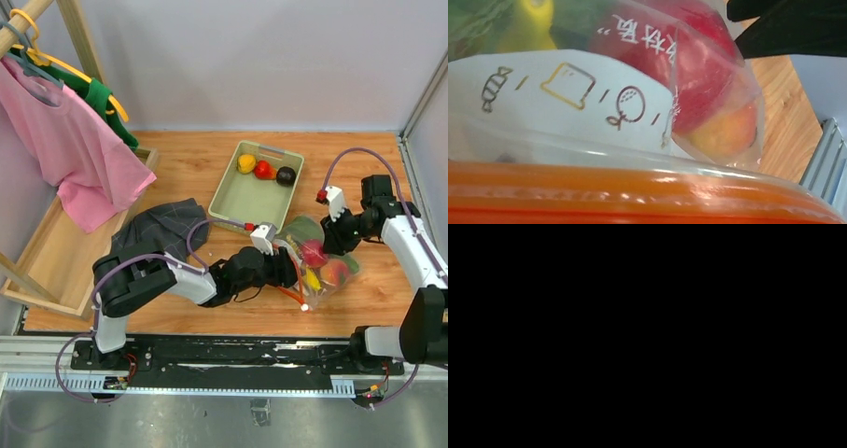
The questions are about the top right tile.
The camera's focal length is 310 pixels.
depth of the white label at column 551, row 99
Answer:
about 9.8 cm
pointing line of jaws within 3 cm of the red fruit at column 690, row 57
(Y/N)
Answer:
N
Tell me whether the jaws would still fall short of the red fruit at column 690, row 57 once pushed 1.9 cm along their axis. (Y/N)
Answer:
Y
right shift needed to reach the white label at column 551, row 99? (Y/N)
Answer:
N
